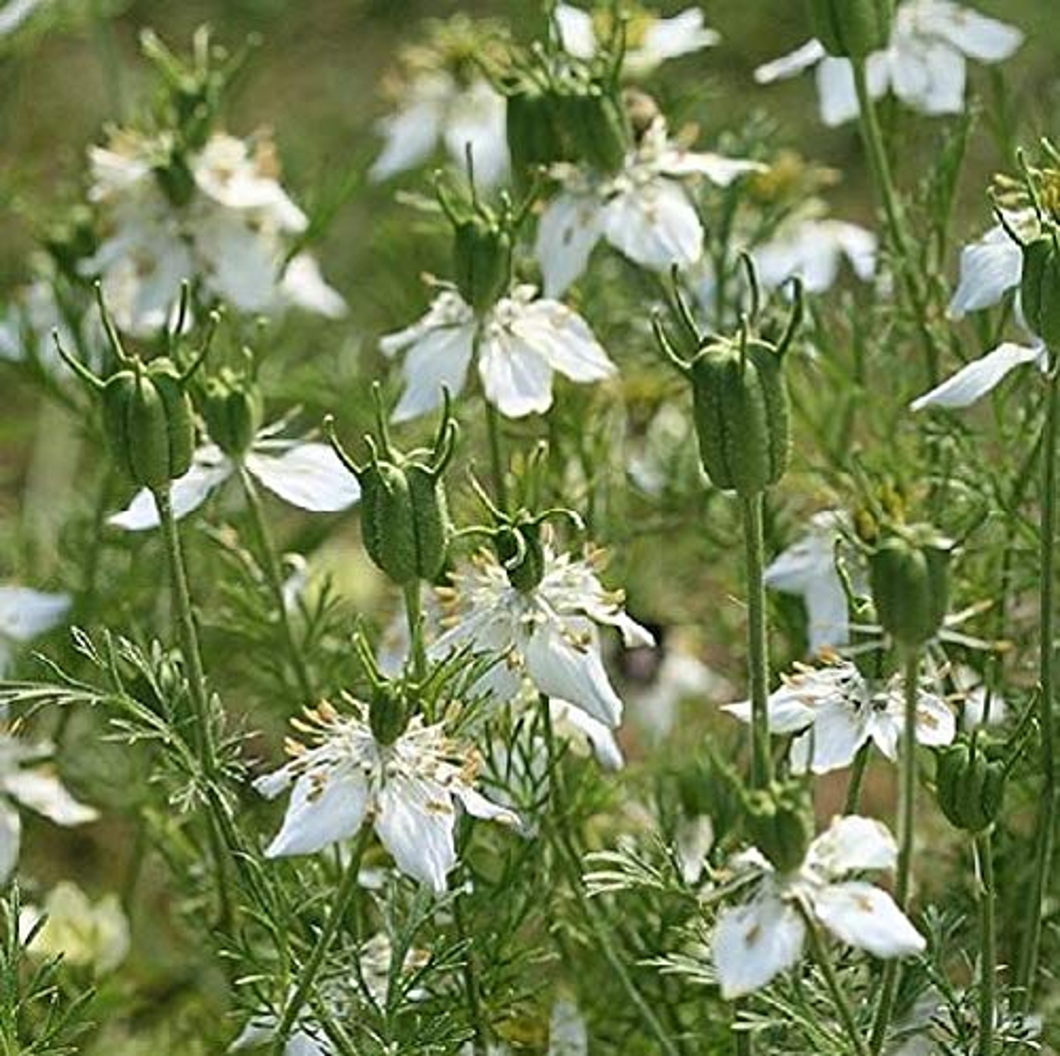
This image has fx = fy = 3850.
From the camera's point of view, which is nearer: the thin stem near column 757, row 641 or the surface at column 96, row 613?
the thin stem near column 757, row 641
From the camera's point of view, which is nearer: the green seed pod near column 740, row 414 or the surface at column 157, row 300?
the green seed pod near column 740, row 414
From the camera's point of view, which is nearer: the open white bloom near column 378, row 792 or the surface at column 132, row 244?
the open white bloom near column 378, row 792
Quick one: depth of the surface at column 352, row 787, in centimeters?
around 37.6 cm
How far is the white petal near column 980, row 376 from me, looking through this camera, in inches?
around 15.8 in
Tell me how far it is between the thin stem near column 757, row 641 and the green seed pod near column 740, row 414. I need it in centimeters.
around 2.1 cm
